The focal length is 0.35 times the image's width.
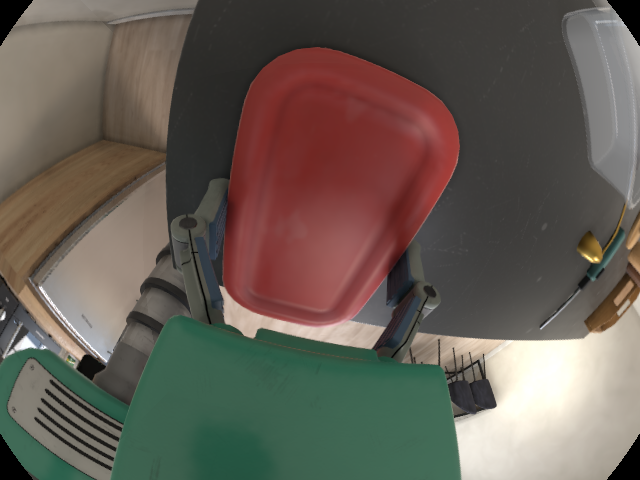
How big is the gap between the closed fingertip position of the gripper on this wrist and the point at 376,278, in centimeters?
4.6

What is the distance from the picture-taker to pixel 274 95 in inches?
2.89

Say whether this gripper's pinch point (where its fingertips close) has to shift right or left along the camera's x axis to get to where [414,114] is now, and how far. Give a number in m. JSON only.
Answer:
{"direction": "right", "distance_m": 0.040}

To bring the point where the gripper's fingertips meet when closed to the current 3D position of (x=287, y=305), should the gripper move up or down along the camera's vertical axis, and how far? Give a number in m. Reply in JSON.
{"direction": "down", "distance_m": 0.054}

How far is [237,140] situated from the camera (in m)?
0.086

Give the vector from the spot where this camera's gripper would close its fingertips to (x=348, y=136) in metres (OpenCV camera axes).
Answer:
(0.014, -0.036, -0.040)

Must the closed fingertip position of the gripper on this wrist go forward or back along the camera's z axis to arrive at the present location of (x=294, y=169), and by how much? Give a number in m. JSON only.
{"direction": "back", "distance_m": 0.030}

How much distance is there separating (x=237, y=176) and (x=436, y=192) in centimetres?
9.2

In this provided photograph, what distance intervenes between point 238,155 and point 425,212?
3.58 inches

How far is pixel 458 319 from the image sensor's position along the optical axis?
21.5cm

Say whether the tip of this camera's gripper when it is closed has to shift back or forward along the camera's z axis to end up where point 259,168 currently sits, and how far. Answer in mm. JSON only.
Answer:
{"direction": "back", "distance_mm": 33}

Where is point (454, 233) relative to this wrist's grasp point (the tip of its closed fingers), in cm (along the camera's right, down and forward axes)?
(10.2, 0.2, 2.0)

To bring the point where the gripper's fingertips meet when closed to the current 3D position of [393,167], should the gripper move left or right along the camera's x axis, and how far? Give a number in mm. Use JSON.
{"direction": "right", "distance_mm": 35}

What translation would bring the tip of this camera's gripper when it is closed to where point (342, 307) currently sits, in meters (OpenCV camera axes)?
(0.018, 0.053, 0.024)

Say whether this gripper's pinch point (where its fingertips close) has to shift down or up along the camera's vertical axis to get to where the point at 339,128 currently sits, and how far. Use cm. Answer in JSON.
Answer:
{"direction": "up", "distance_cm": 3.9}

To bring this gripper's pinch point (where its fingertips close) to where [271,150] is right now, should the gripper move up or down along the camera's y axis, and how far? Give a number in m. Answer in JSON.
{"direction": "up", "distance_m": 0.032}

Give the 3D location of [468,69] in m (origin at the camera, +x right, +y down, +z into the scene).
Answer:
(0.083, -0.095, 0.080)

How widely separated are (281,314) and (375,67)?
0.158m

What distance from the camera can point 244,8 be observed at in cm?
6.8

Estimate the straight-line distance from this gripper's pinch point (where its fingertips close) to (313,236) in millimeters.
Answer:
10
